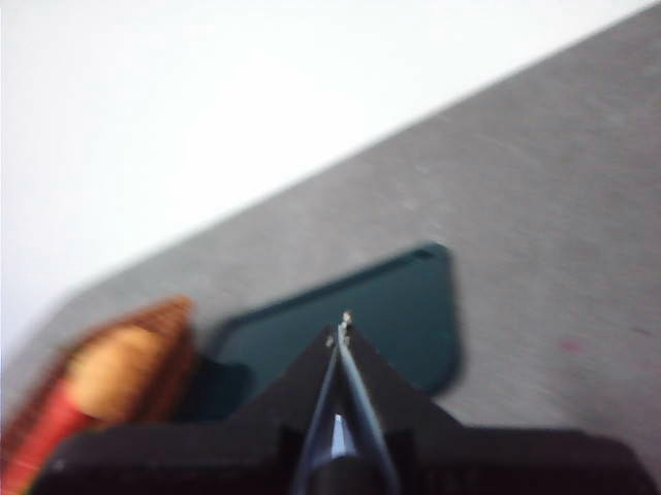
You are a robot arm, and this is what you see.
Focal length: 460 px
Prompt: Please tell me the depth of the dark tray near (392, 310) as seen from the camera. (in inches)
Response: From where the picture was taken, the dark tray near (392, 310) is about 14.7 inches away.

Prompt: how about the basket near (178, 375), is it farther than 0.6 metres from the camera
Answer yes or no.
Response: no

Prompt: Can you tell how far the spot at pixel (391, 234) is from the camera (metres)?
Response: Relative to the camera, the spot at pixel (391, 234) sits at a depth of 0.478 metres.

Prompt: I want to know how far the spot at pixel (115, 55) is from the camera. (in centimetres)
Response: In this image, the depth of the spot at pixel (115, 55) is roughly 70.8 centimetres.

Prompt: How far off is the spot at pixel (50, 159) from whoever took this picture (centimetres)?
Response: The depth of the spot at pixel (50, 159) is 82.1 centimetres.

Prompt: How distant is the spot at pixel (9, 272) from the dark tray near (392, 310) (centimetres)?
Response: Going straight from the dark tray near (392, 310) to the spot at pixel (9, 272) covers 93.7 centimetres.

